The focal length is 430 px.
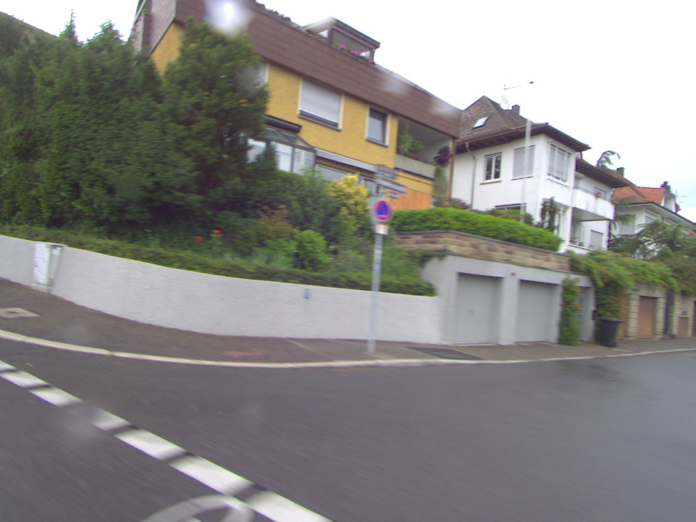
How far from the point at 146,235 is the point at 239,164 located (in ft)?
8.94

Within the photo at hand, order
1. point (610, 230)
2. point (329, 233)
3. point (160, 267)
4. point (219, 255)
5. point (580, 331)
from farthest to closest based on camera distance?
point (610, 230), point (580, 331), point (329, 233), point (219, 255), point (160, 267)

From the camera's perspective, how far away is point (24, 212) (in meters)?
11.1

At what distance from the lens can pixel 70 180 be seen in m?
9.55

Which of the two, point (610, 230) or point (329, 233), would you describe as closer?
point (329, 233)

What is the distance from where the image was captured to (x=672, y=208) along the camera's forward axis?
152 ft

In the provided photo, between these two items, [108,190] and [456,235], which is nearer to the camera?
[108,190]

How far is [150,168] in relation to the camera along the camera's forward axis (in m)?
8.25

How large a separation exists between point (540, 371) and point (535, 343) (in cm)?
598

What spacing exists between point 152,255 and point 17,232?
5307 mm

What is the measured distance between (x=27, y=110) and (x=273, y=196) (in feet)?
20.9

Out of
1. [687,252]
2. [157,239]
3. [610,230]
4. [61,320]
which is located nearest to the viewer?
[61,320]

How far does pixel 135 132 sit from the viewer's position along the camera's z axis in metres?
8.35

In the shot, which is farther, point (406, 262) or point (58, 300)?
point (406, 262)

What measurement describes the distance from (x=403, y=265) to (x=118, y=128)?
7.45 metres

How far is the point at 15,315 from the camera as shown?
22.2 feet

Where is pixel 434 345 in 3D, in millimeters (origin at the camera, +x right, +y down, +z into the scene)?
(2324, 2187, 11561)

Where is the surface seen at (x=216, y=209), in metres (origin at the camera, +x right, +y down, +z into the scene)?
(-3.06, -1.16, 9.96)

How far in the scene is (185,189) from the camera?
28.6 ft

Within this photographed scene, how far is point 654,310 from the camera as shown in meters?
22.0

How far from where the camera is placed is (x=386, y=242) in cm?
1168

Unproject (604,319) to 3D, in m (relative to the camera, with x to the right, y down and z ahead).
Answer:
(9.76, 2.16, 16.50)

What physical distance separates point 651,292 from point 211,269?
71.3ft
